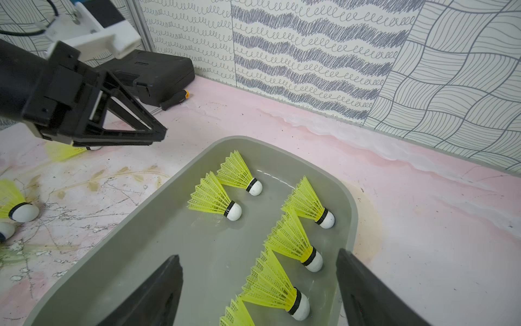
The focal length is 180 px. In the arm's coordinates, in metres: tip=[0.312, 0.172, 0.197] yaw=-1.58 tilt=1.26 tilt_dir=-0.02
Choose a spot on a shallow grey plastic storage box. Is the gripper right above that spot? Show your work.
Shallow grey plastic storage box: pixel (218, 246)
Spot straight below the gripper: (253, 317)
Gap right in the picture ≈ -0.056 m
Gap up in the picture ≈ 0.077 m
Picture right, in the arm's axes = (cos(yaw), sin(yaw)) = (cos(-1.58), sin(-1.58)) = (-0.009, -1.000)
Picture up, in the arm's axes = (-sin(yaw), cos(yaw)) = (1.000, -0.009)
Move = gap right · picture right + gap up · picture up = -0.056 · (-0.009, -1.000) + 0.077 · (1.000, -0.009) = (0.078, 0.055) m
New position = tip + move = (0.312, 0.172) + (0.078, 0.055) = (0.390, 0.227) m
Distance to move = √(0.078² + 0.055²) = 0.095 m
Lined up (within 0.02 m)? 0.095 ≥ 0.02, so no
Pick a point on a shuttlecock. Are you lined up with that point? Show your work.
Shuttlecock: pixel (234, 174)
Spot straight below the gripper: (253, 317)
Gap right in the picture ≈ -0.039 m
Gap up in the picture ≈ 0.173 m
Picture right, in the arm's axes = (cos(yaw), sin(yaw)) = (cos(-1.58), sin(-1.58)) = (-0.009, -1.000)
Picture up, in the arm's axes = (-sin(yaw), cos(yaw)) = (1.000, -0.009)
Move = gap right · picture right + gap up · picture up = -0.039 · (-0.009, -1.000) + 0.173 · (1.000, -0.009) = (0.173, 0.037) m
New position = tip + move = (0.312, 0.172) + (0.173, 0.037) = (0.485, 0.209) m
Distance to move = √(0.173² + 0.037²) = 0.177 m
Lined up (within 0.02 m)? 0.177 ≥ 0.02, so no
